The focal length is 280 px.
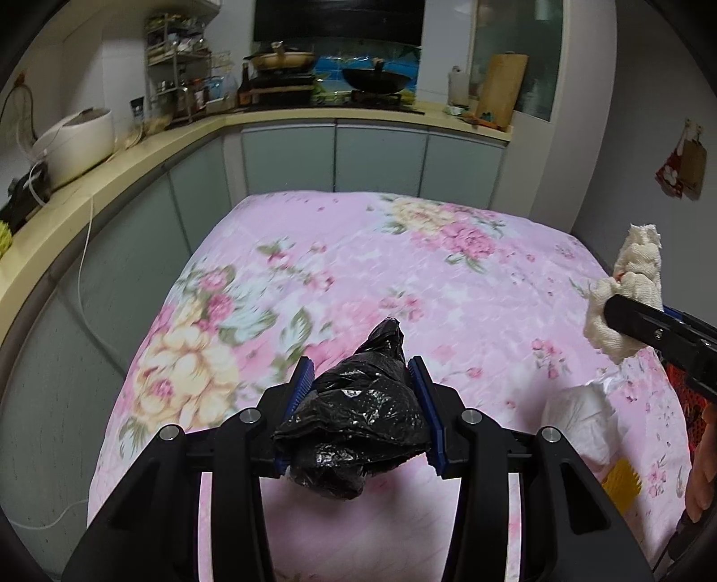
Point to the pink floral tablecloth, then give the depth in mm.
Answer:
(359, 278), 285 mm

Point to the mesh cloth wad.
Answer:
(628, 287)

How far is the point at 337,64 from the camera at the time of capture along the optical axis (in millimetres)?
1076

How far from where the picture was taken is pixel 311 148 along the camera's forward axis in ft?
3.073

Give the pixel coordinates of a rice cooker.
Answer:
(76,143)

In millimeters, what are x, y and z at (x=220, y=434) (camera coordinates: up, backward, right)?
(-39, -64, -39)

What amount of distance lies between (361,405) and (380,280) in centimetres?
21.5

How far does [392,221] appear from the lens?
0.363 meters

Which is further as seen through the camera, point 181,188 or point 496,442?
point 181,188

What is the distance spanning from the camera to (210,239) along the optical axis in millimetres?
317

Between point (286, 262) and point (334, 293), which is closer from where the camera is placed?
point (334, 293)

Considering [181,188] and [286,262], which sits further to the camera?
[181,188]

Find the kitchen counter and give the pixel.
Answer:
(90, 188)

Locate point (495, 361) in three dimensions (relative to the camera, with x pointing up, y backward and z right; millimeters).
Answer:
(-57, -221, 123)

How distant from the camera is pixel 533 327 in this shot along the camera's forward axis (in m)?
0.252

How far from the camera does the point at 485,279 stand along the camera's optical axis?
0.299 meters

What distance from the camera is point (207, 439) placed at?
68 millimetres

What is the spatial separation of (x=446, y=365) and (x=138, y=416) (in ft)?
0.847

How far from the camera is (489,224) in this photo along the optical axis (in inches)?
15.40

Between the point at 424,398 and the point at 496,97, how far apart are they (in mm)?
1378

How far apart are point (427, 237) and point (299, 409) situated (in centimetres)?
31.1

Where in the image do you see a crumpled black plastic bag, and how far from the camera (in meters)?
[354,417], 0.075 meters
